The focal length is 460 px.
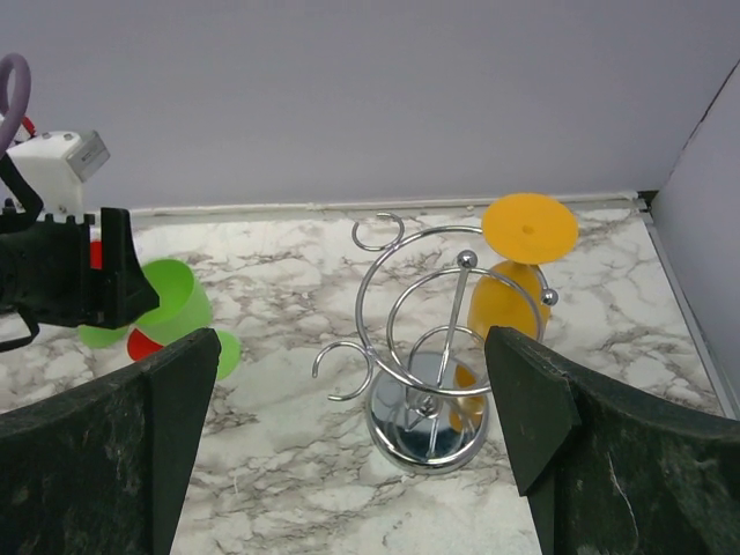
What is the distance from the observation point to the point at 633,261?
2.137ft

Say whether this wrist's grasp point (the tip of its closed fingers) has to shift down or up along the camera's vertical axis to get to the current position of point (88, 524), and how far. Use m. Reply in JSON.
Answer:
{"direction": "down", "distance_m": 0.025}

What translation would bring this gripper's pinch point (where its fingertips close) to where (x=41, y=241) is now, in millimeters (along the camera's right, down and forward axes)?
(-236, -47, 180)

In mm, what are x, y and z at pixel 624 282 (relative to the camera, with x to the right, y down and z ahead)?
(354, 4, 633)

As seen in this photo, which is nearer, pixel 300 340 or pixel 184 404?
pixel 184 404

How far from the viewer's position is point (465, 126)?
63.5cm

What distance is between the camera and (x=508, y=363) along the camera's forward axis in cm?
12.8

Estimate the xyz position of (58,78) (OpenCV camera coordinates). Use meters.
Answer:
(-0.404, -0.259, 0.578)

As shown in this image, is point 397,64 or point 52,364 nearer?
point 397,64

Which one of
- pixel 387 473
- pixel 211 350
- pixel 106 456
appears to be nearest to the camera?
pixel 106 456

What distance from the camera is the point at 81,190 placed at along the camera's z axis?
35.1 cm

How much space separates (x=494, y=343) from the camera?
0.469ft

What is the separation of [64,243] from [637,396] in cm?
38.8

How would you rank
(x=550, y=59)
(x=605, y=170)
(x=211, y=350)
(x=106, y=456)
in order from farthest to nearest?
(x=605, y=170) → (x=550, y=59) → (x=211, y=350) → (x=106, y=456)

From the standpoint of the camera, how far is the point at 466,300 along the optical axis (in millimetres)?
634

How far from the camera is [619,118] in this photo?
2.033ft

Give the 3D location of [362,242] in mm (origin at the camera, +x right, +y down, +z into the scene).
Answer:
(-15, -58, 706)

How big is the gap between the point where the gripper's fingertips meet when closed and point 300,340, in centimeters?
48.0

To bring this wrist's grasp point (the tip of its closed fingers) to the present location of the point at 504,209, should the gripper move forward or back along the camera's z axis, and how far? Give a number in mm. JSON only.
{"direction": "forward", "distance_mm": 231}

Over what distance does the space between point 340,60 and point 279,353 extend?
0.381 meters

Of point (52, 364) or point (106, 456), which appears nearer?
point (106, 456)

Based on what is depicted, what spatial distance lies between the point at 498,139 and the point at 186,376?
0.623 m

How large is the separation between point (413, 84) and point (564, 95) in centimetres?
20.0

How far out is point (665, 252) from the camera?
67.4cm

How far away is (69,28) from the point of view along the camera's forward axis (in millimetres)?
525

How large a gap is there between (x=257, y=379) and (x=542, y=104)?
52.3 cm

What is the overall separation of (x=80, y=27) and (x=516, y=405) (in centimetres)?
64.1
